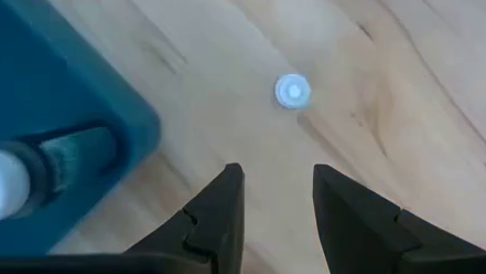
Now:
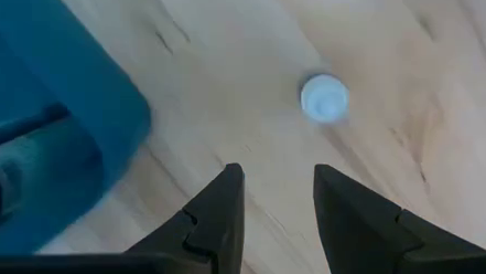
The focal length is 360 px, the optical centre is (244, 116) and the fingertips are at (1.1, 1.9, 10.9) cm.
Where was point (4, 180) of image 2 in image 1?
[57, 166]
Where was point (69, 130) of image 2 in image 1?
[98, 138]
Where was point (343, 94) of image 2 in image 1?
[308, 89]
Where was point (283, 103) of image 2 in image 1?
[262, 101]
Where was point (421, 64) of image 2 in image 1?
[366, 60]
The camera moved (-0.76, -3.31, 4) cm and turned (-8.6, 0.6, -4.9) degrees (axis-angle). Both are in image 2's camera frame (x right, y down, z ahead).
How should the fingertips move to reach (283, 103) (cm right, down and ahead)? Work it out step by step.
Same point in image 1: (262, 101)
Lens distortion: small
With the camera's turn undone = (262, 101) rotated by (8.6, -0.6, 4.9) degrees = (262, 48)
Shift in y = 48 - 103 = -55 px
Pixels from centre = 48 - 116 = -68 px
Depth = (focal length * move down - pixels from centre * move ahead) / shift = (360 * (-3.31) - (-68) * 4) / (-55) = (-1191.6 - (-272)) / (-55) = -919.6 / (-55) = 16.7 cm
Right of the camera = (x - centre x) * depth / focal length = (283 - 244) * 16.7 / 360 = 1.8 cm
Down from the camera = (y - centre y) * depth / focal length = (103 - 116) * 16.7 / 360 = -0.6 cm
Offset = (right, down, depth) - fingertips = (1.8, -0.6, 16.7) - (1.1, 1.9, 10.9) = (0.7, -2.5, 5.8) cm
Between the fingers? no
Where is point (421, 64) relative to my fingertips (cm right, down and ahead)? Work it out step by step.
Same point in image 1: (366, 60)
Lens distortion: small
With the camera's turn undone = (366, 60) rotated by (8.6, -0.6, 4.9) degrees = (373, 14)
Shift in y = 14 - 64 = -50 px
Pixels from centre = 14 - 116 = -102 px
Depth = (focal length * move down - pixels from centre * move ahead) / shift = (360 * (-3.31) - (-102) * 4) / (-50) = (-1191.6 - (-408)) / (-50) = -783.6 / (-50) = 15.7 cm
Right of the camera = (x - centre x) * depth / focal length = (421 - 244) * 15.7 / 360 = 7.7 cm
Down from the camera = (y - centre y) * depth / focal length = (64 - 116) * 15.7 / 360 = -2.3 cm
Offset = (right, down, depth) - fingertips = (7.7, -2.3, 15.7) - (1.1, 1.9, 10.9) = (6.6, -4.2, 4.8) cm
Between the fingers? no
